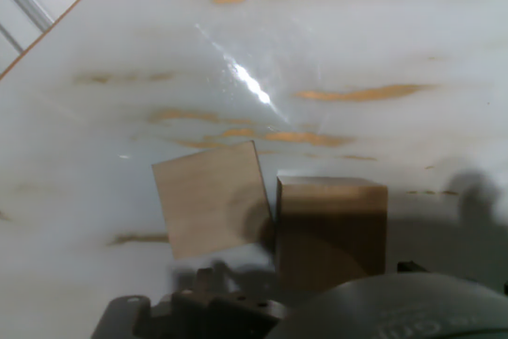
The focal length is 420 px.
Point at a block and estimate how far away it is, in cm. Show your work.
Position in the image: (209, 182)
Edges: (163, 212), (265, 188)
Size in the image = sqrt((265 - 163)^2 + (212 - 188)^2) = 105 px
Actual size: about 5.0 cm
Distance = focal length * actual size / size in the image = 420 * 5.0 / 105 = 20.0 cm
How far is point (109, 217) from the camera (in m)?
0.26
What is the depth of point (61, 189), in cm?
25.8
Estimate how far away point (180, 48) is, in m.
0.25
